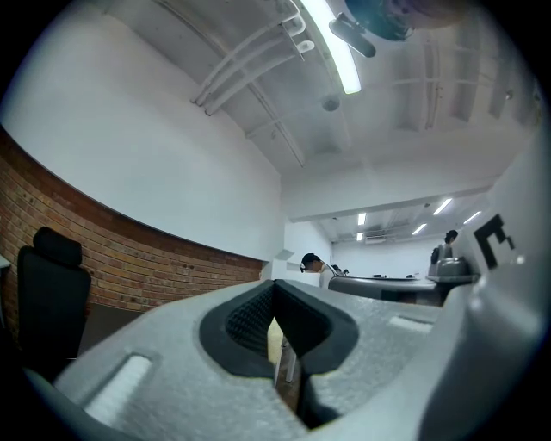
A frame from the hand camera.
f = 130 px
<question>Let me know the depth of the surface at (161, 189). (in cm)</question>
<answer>81.3</answer>
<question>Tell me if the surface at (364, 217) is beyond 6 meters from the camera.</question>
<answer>No.</answer>
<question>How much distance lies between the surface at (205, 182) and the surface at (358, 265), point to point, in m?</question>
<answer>7.297</answer>
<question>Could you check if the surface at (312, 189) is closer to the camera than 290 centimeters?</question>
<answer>Yes.</answer>
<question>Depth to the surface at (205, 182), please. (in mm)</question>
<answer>1172</answer>
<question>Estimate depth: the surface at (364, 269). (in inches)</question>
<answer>218.5</answer>
